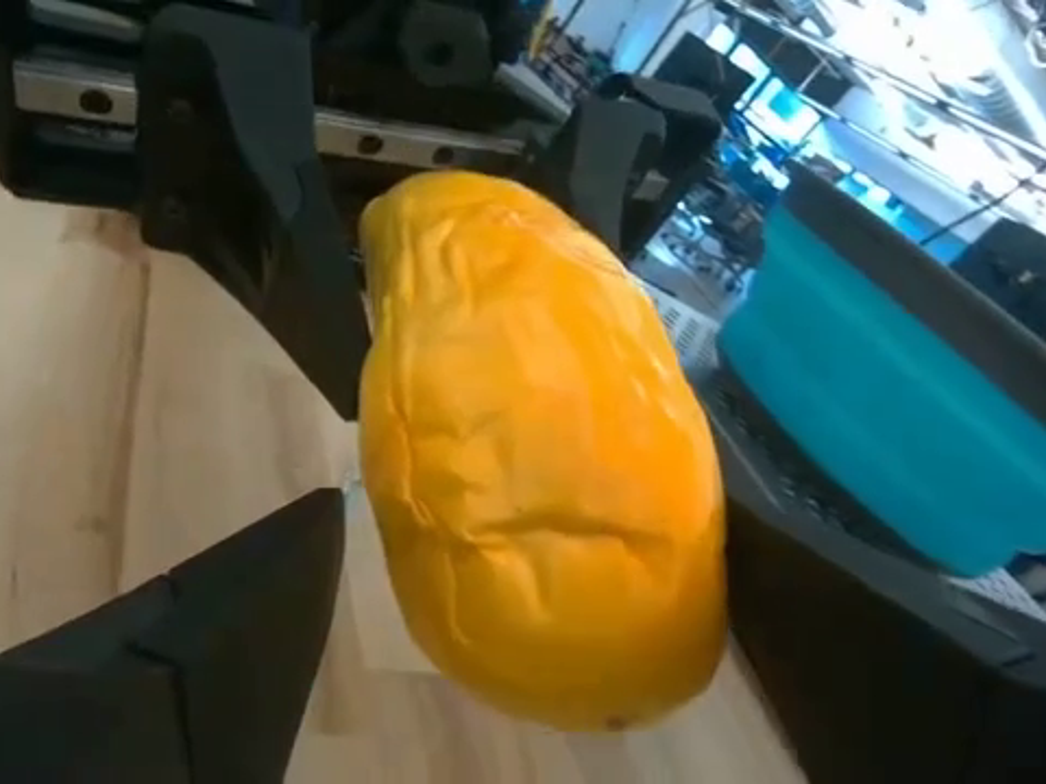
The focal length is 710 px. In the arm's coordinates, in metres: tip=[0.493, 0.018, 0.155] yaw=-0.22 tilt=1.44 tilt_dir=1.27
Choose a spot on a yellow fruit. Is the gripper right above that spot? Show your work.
Yellow fruit: pixel (543, 475)
Spot straight below the gripper: (547, 516)
Gap right in the picture ≈ -0.014 m
Gap up in the picture ≈ -0.019 m, ignoring height (the point only appears above the landing spot because of the viewpoint)
Picture right, in the arm's axes = (cos(yaw), sin(yaw)) = (cos(-0.22), sin(-0.22)) = (0.976, -0.218)
Picture up, in the arm's axes = (-sin(yaw), cos(yaw)) = (0.218, 0.976)
Move = gap right * picture right + gap up * picture up = -0.014 * (0.976, -0.218) + (-0.019) * (0.218, 0.976) = (-0.018, -0.015) m
Goal = tip + move = (0.493, 0.018) + (-0.018, -0.015) = (0.475, 0.003) m
Distance to move = sqrt((-0.018)^2 + (-0.015)^2) = 0.023 m
Lined up (within 0.02 m)? 0.023 >= 0.02, so no
